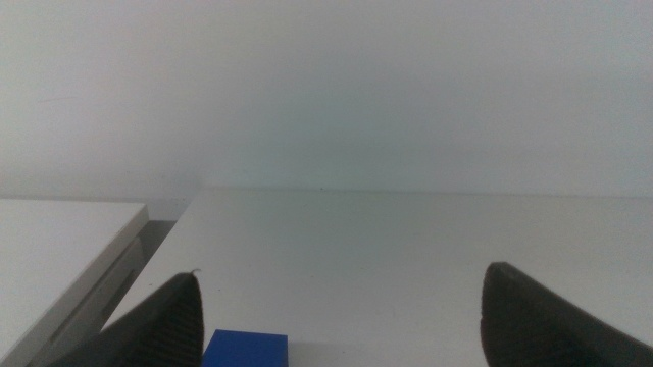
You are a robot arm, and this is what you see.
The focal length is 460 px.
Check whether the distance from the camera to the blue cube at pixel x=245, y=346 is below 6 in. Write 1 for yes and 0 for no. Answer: 0
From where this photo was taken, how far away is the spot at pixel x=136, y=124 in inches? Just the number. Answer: 24.9
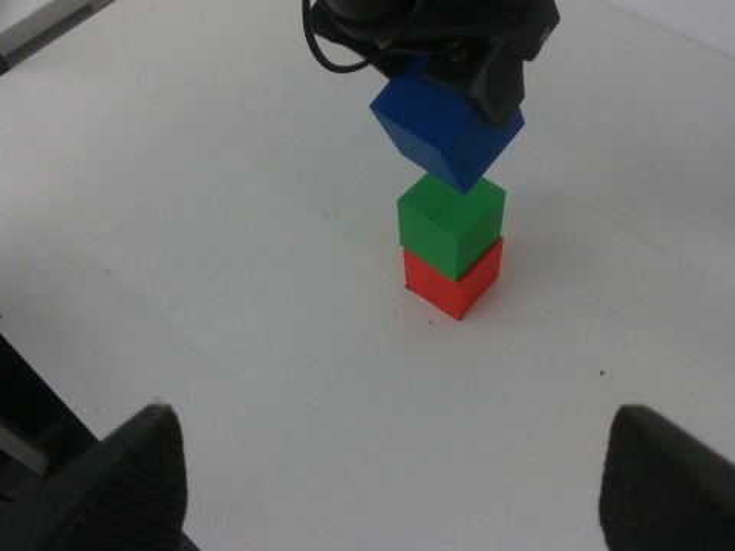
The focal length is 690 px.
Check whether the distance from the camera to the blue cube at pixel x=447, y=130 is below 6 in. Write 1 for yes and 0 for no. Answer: 0
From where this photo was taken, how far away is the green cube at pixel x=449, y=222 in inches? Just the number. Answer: 16.8
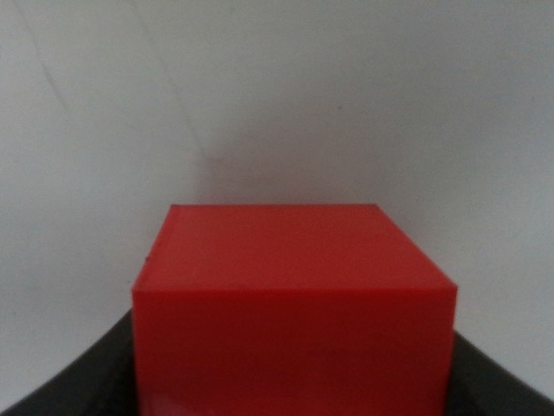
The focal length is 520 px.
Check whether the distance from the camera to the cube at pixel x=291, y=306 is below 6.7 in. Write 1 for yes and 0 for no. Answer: 1
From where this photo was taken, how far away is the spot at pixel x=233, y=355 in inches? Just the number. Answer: 3.2
